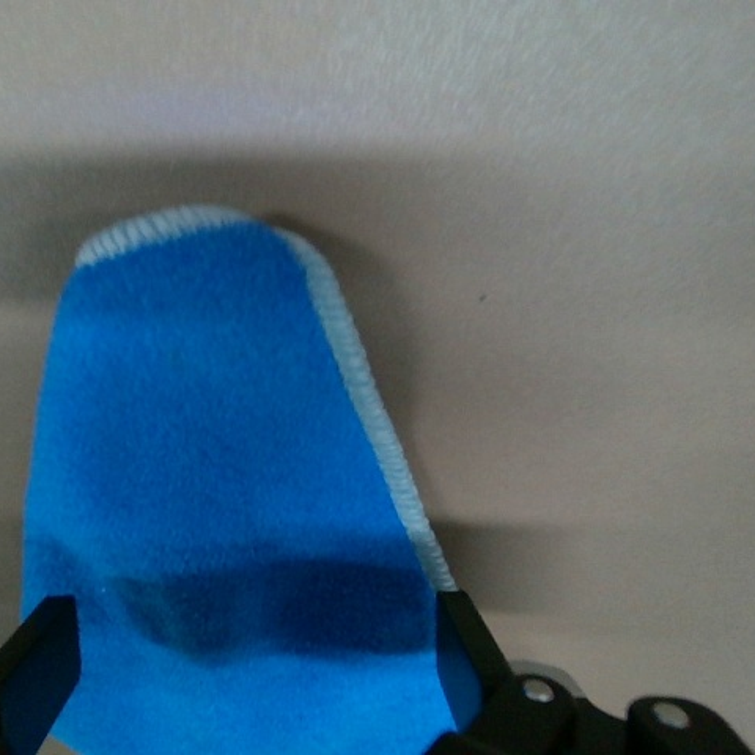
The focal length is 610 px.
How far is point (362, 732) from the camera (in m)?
0.161
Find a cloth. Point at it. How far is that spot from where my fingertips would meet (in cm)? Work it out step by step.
Where the fingertips would meet: pixel (259, 601), depth ≈ 16.4 cm
Cloth: pixel (200, 521), depth ≈ 14.2 cm
Ahead = object depth - fingertip depth = 14.2 - 16.4 = -2.2 cm
Right of the fingertips ≈ -1.2 cm
Down from the fingertips ≈ -2.7 cm
Total distance = √(ahead² + right² + down²) = √((-2.2)² + (-1.2)² + (-2.7)²) = 3.7 cm
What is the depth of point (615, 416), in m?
0.143
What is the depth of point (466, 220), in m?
0.128
